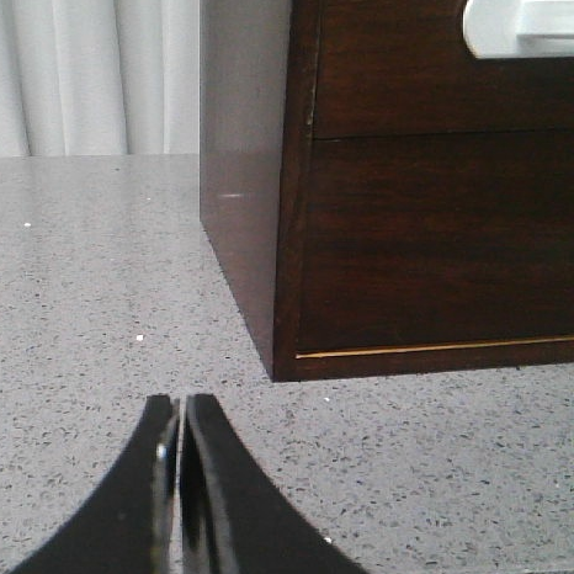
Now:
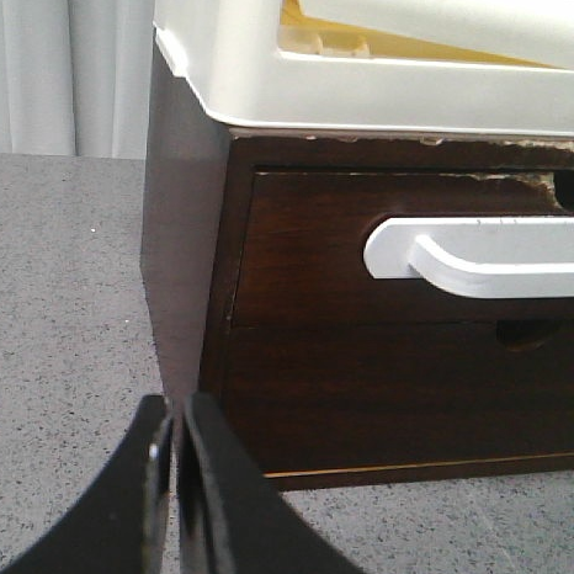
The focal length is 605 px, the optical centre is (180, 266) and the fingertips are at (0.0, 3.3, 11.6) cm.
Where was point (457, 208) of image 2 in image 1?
out of view
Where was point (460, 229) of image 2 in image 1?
out of view
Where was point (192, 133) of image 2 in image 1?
out of view
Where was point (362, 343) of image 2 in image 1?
[469, 158]
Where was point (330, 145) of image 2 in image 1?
out of view
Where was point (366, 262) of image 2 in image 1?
[466, 36]
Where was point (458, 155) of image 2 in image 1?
out of view
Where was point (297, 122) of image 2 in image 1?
out of view
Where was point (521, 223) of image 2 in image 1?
out of view
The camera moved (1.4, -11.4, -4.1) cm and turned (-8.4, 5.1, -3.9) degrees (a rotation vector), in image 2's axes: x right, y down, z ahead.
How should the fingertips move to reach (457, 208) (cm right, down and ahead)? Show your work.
Same point in image 1: out of view, so can't triangulate
Estimated depth: about 26.8 cm
Right of the camera: about 12.1 cm
Down from the camera: about -2.5 cm
From the fingertips = (right, down, depth) - fingertips = (12.1, -2.5, 26.8) - (0.0, 3.3, 11.6) = (12.1, -5.8, 15.2) cm
Between the fingers? no
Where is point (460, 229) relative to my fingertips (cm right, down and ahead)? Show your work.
Same point in image 1: out of view, so can't triangulate
Estimated depth: about 26.7 cm
Right of the camera: about 12.2 cm
Down from the camera: about -1.6 cm
From the fingertips = (right, down, depth) - fingertips = (12.2, -1.6, 26.7) - (0.0, 3.3, 11.6) = (12.2, -4.9, 15.1) cm
Between the fingers? no
